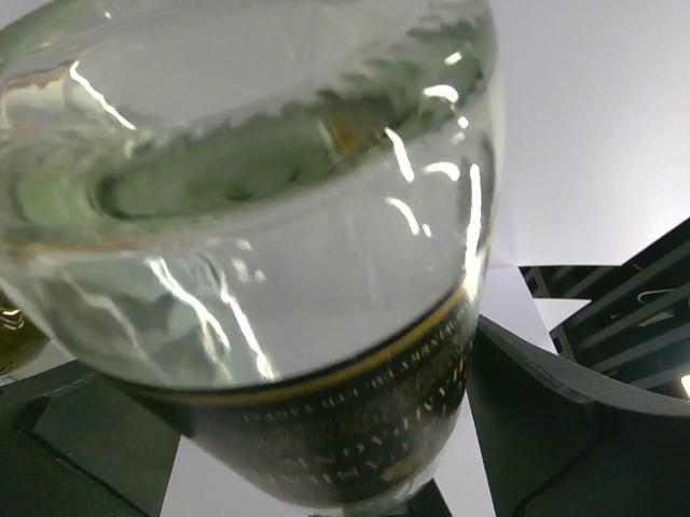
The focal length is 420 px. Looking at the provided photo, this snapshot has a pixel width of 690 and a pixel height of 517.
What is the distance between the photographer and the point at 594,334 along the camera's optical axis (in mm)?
2510

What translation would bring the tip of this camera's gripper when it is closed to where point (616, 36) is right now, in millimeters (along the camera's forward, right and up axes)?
(367, 337, 300)

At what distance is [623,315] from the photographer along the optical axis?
90.24 inches

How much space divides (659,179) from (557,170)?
0.22 m

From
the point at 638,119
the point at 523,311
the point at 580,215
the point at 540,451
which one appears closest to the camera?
the point at 540,451

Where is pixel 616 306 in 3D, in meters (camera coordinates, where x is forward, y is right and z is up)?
(2.330, 1.489, -0.238)

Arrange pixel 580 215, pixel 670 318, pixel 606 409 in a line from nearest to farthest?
pixel 606 409
pixel 580 215
pixel 670 318

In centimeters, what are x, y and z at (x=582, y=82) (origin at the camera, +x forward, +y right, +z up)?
(57.4, 32.1, 24.9)

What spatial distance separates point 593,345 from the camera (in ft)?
8.30

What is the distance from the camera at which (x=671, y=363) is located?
2.10 metres

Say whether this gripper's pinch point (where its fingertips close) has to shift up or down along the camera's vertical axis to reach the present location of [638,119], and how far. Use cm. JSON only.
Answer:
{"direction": "up", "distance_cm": 24.0}

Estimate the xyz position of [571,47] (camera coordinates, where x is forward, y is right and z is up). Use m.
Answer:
(0.527, 0.282, 0.272)

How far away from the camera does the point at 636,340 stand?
88.47 inches

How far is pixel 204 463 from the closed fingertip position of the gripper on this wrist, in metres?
0.76

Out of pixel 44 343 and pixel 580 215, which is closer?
pixel 44 343

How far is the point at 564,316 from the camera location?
1.29 m

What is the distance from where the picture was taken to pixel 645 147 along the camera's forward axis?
696mm

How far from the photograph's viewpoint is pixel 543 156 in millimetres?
700

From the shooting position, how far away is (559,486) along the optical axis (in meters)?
0.08

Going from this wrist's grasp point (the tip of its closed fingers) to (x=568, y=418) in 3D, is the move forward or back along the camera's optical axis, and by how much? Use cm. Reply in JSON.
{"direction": "back", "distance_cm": 7.7}

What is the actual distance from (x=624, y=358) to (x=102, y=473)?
2.81 meters

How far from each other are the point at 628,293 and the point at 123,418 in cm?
263.4

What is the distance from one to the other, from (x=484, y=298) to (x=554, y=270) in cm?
214.4

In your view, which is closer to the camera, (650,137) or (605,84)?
(605,84)

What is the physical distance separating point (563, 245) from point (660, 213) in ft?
0.64

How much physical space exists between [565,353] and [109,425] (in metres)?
3.03

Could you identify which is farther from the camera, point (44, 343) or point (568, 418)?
point (44, 343)
